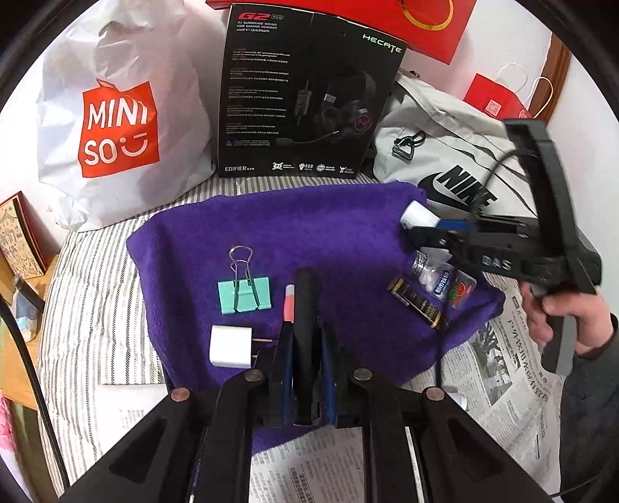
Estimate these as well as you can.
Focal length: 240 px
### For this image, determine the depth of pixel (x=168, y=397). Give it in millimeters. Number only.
62

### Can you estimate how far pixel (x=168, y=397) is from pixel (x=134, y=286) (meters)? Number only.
0.169

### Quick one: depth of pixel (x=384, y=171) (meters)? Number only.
0.335

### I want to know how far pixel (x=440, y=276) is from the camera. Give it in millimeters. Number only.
217

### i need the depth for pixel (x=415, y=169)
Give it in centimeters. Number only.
30.0

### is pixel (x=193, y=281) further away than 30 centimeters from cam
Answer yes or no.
no

